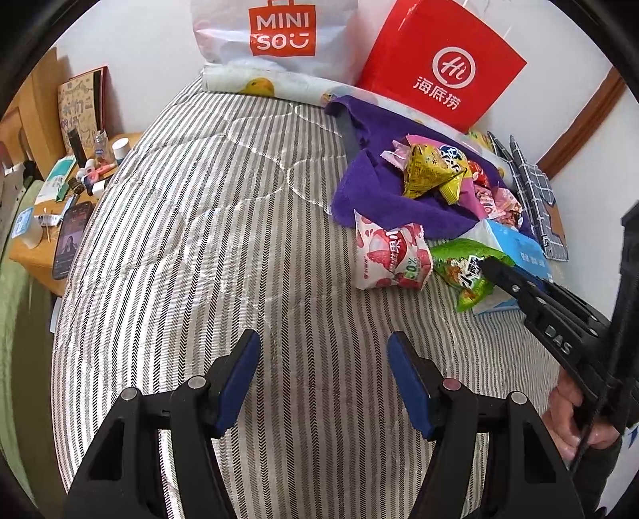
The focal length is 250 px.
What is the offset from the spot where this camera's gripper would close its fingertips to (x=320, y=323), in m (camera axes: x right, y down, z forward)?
(-0.003, 0.000, 0.033)

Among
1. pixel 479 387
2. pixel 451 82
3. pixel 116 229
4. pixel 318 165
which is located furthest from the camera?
pixel 451 82

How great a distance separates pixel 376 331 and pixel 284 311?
0.220 ft

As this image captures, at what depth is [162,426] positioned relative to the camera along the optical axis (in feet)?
0.192

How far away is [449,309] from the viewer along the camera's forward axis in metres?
0.207

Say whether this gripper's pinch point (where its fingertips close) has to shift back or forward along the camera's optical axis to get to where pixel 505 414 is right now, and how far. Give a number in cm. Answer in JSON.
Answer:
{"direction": "back", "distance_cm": 7.4}

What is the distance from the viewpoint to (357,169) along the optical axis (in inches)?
7.52

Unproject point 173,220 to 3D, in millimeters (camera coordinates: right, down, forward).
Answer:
(-116, -40, 162)

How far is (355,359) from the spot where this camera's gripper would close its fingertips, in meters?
0.041

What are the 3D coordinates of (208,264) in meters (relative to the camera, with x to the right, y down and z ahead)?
(-0.080, -0.005, 0.156)

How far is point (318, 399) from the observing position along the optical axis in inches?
5.45

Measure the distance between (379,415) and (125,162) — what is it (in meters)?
0.314

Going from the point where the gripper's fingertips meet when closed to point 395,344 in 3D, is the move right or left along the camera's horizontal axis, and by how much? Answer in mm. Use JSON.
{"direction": "right", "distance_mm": 34}

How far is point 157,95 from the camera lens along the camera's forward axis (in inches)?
13.40

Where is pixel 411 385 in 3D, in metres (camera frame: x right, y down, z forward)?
(0.033, 0.044, 0.083)

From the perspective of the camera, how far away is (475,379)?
0.594 ft

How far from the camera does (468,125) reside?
0.365m

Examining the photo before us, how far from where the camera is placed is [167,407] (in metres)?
0.063

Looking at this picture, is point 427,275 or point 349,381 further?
point 427,275

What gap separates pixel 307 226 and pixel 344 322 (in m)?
0.082

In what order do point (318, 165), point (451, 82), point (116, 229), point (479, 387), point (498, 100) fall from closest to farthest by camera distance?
1. point (116, 229)
2. point (479, 387)
3. point (318, 165)
4. point (451, 82)
5. point (498, 100)

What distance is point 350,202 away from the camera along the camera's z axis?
195mm

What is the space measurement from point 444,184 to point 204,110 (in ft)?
0.997

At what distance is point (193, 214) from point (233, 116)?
6.34 inches

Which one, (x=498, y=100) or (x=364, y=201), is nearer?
(x=364, y=201)

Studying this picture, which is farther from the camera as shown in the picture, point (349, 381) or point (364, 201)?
point (364, 201)

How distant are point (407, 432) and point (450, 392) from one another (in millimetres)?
106
